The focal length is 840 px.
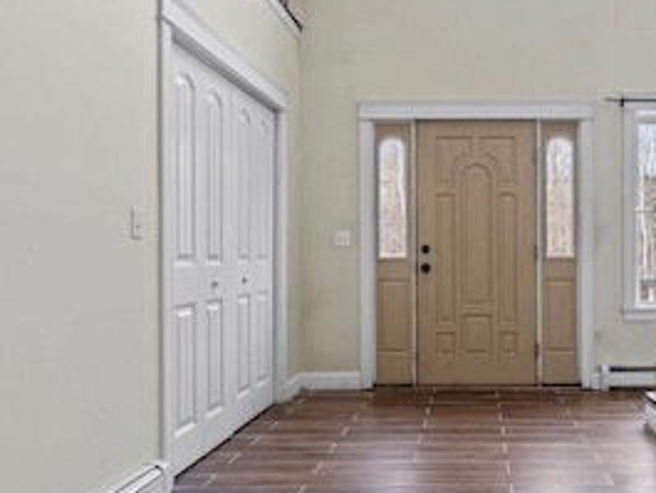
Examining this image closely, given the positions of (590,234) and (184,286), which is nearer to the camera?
(184,286)

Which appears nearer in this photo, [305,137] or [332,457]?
[332,457]

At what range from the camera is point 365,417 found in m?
5.11

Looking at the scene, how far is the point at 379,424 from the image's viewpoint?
192 inches

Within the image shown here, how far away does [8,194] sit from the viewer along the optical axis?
2.51 metres

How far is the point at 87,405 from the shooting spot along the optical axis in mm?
2985

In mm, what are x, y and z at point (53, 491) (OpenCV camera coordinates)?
(-812, 747, 2738)

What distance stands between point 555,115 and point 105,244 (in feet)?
12.6

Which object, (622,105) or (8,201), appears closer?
(8,201)

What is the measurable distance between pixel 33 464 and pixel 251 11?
10.2 ft

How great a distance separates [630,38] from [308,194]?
260cm

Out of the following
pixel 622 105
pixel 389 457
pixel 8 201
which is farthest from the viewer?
pixel 622 105

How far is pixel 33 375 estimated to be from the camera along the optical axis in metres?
2.64

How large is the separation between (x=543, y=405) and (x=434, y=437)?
1188 mm

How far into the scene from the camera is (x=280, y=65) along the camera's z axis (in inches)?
225

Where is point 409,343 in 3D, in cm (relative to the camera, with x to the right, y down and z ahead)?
(62, 72, 622)

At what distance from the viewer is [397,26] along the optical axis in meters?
6.18

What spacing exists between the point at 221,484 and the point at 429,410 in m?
1.90

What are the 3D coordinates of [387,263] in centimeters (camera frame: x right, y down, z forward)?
(46, 13, 625)

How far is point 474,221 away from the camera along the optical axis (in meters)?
6.15

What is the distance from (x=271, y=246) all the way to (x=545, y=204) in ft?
6.67

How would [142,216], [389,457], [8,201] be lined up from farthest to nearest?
1. [389,457]
2. [142,216]
3. [8,201]

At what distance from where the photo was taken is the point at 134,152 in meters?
3.36
